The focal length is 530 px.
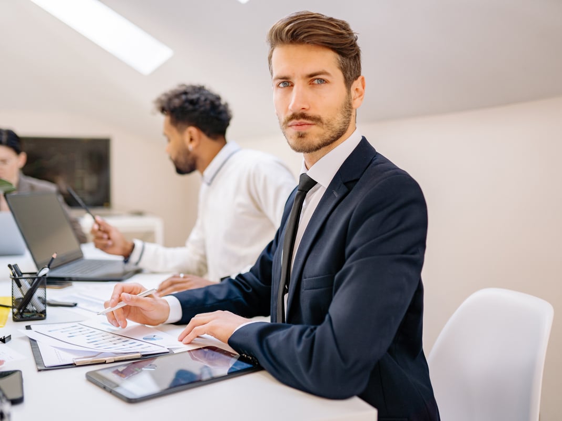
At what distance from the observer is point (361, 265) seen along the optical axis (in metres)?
0.91

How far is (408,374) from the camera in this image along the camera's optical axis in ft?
3.39

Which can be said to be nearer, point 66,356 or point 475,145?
point 66,356

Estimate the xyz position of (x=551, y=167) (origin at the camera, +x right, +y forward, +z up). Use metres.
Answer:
(0.87, 1.73, 0.14)

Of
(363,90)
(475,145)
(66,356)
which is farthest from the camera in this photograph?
(475,145)

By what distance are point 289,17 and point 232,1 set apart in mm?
1215

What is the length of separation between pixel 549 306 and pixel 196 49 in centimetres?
232

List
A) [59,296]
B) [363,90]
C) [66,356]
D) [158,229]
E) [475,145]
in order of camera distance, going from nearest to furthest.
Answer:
1. [66,356]
2. [363,90]
3. [59,296]
4. [475,145]
5. [158,229]

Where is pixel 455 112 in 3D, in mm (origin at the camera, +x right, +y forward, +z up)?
(686, 2098, 386)

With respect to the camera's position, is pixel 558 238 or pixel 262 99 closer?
pixel 558 238

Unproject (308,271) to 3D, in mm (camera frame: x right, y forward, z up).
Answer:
(56, 1073, -124)

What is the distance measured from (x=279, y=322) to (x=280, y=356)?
0.28m

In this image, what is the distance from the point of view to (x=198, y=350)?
1063mm

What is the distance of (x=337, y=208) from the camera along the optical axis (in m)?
1.07

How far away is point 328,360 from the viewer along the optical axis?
0.85 meters

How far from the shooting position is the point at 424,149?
2.26m

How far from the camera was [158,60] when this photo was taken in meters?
3.51

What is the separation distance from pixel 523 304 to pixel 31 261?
2.01m

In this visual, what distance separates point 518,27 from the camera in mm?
1559

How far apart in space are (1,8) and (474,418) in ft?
12.9

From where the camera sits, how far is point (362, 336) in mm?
865

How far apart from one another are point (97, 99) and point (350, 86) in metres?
3.94

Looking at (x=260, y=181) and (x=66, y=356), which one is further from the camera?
(x=260, y=181)
